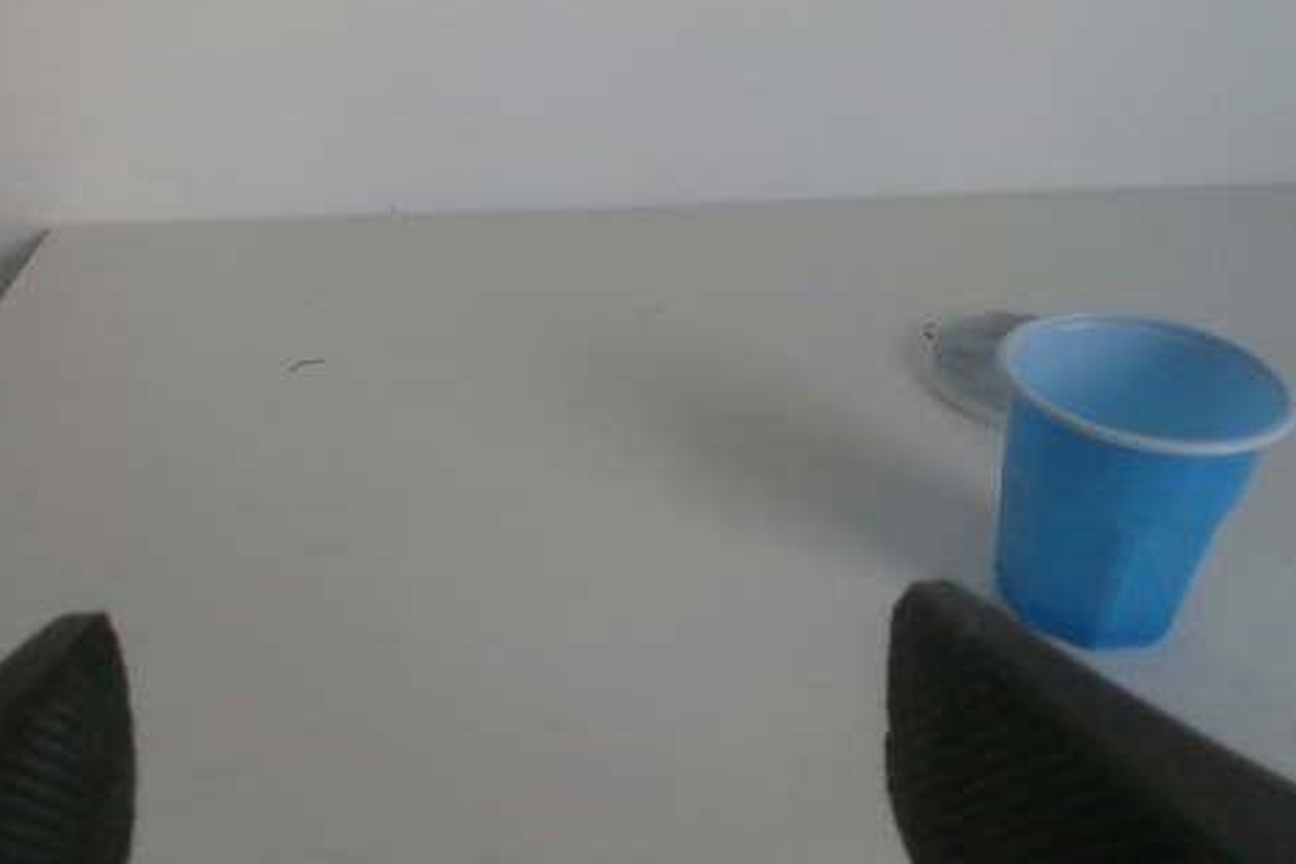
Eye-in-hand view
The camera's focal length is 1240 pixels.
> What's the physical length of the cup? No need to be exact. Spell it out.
Nine centimetres
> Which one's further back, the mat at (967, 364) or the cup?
The mat
